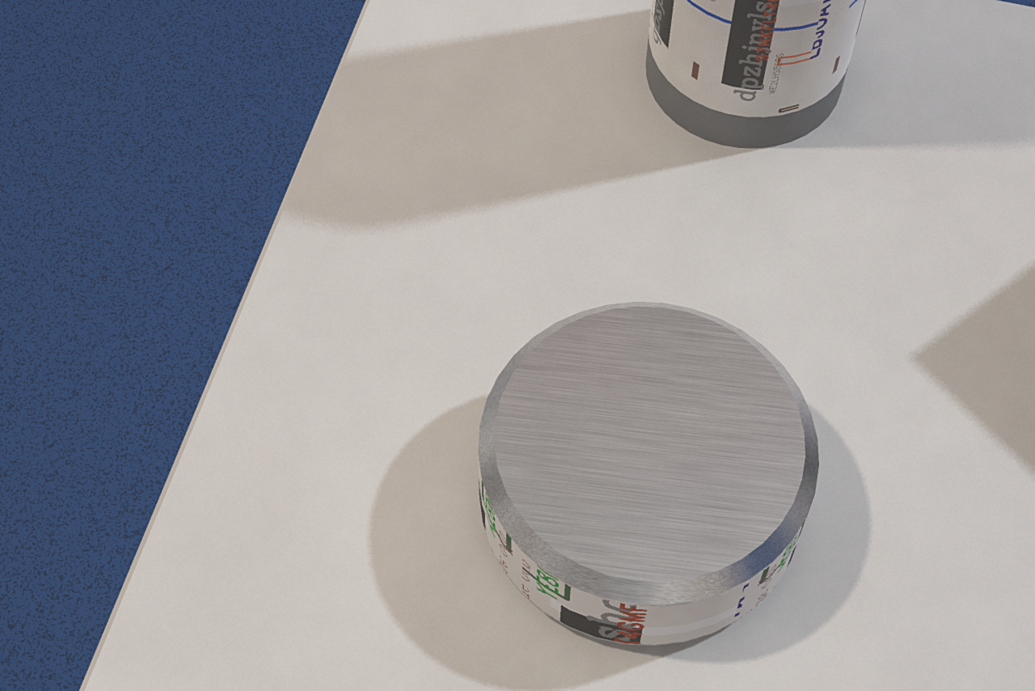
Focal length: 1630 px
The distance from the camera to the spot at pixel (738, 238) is 0.478 m.
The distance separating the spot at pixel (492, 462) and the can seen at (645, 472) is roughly 0.038 m.
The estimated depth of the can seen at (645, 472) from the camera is 0.399 m.
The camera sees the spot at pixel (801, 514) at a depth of 0.397 m.
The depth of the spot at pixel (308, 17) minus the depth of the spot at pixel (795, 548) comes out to 1.245 m.
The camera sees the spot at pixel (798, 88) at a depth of 0.475 m.
